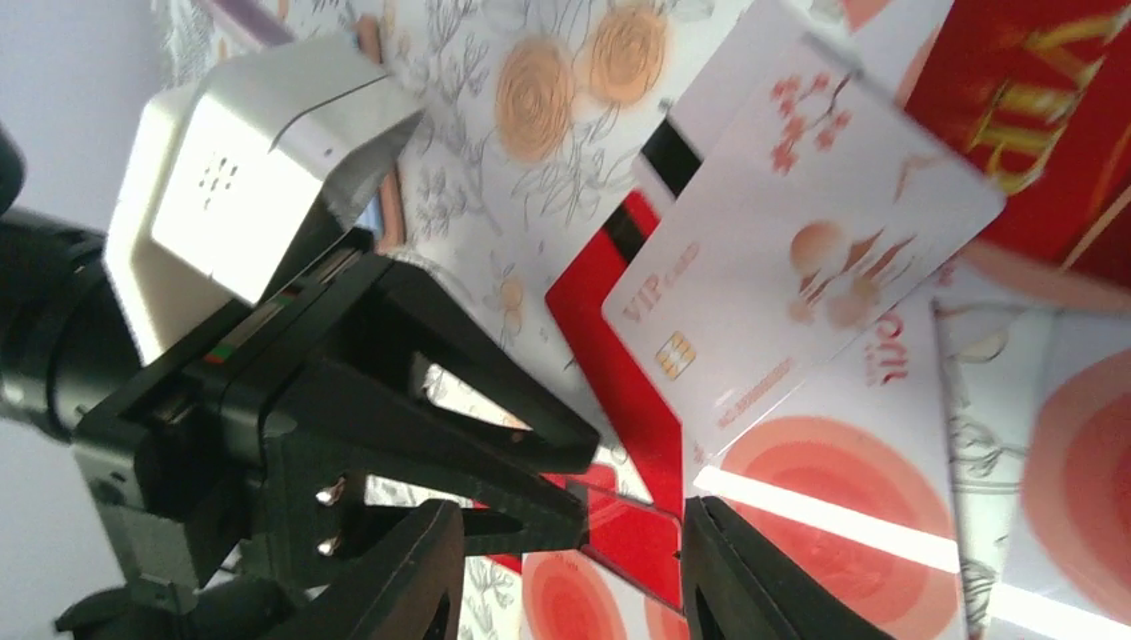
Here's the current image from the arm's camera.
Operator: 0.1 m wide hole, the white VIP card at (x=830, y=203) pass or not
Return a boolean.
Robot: true
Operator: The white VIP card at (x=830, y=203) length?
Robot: It's 3.4 in long.
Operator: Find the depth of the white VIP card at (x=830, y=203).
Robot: It's about 4.8 in away.
